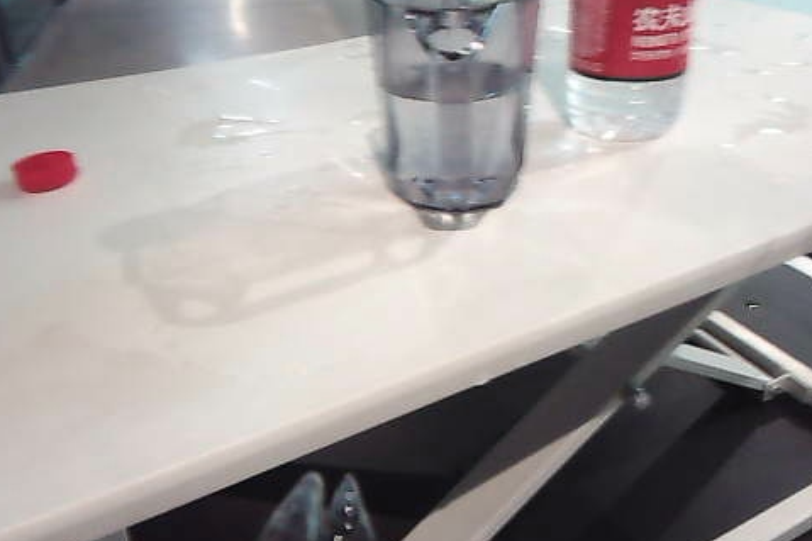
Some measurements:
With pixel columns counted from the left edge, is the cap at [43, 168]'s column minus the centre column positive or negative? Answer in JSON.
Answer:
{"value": "negative"}
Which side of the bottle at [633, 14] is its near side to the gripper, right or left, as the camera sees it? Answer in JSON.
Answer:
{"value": "left"}
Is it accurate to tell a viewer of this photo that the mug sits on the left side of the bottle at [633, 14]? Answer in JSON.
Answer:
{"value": "yes"}
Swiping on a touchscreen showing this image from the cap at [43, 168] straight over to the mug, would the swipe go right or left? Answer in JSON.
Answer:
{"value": "right"}
